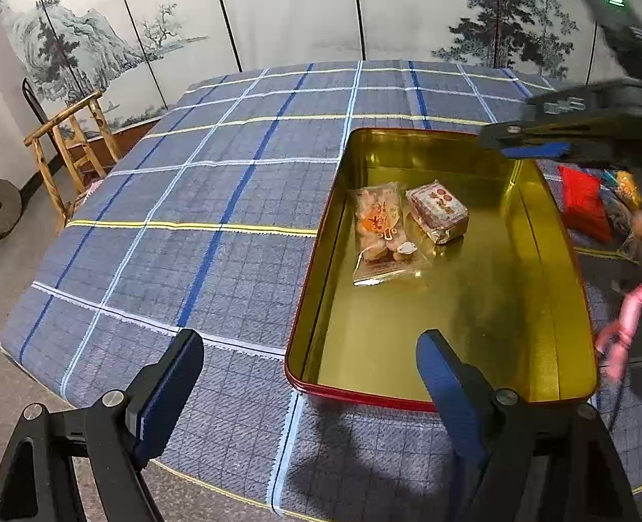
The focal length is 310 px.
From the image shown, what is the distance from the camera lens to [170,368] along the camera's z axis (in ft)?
0.28

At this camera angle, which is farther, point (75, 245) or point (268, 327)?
point (75, 245)

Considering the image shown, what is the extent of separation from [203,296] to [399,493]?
20.2cm

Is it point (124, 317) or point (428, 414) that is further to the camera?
point (124, 317)

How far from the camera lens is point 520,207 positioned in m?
0.25

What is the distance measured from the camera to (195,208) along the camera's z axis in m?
0.31

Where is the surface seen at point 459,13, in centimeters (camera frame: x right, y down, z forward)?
(48.2, -83.2, 74.4)

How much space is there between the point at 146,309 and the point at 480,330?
26.4 cm

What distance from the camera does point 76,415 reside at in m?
0.06

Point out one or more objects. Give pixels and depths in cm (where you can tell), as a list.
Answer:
- wooden chair (73, 147)
- pink-and-brown wrapped snack (437, 210): 23.3 cm

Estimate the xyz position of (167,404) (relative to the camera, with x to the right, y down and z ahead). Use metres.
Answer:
(-0.045, 0.043, 0.078)

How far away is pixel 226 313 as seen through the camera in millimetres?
229

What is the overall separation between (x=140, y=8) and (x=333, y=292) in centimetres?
148.8

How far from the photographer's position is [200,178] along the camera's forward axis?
35.0 centimetres

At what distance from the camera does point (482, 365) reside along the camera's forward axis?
17.9 cm

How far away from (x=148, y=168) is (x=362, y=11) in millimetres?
932

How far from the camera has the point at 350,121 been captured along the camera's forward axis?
38.6 centimetres

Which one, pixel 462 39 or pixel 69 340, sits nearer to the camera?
pixel 69 340
